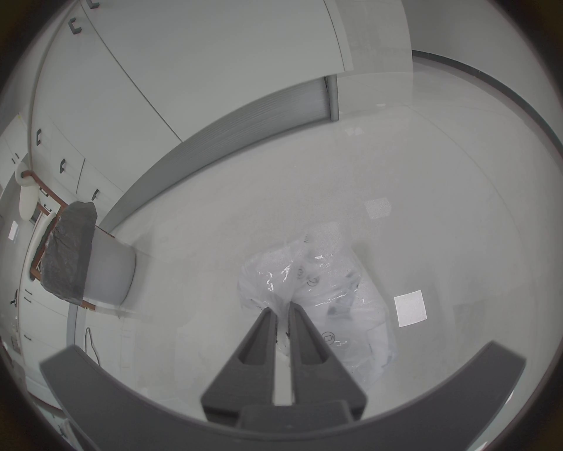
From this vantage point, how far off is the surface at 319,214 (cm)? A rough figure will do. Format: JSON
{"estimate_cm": 19}

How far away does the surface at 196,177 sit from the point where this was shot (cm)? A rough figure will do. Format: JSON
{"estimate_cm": 42}

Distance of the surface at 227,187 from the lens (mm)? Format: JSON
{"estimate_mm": 312}

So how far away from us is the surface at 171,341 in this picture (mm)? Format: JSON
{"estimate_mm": 170}

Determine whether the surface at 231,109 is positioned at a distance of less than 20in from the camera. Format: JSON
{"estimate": true}

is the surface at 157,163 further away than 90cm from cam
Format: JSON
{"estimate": false}

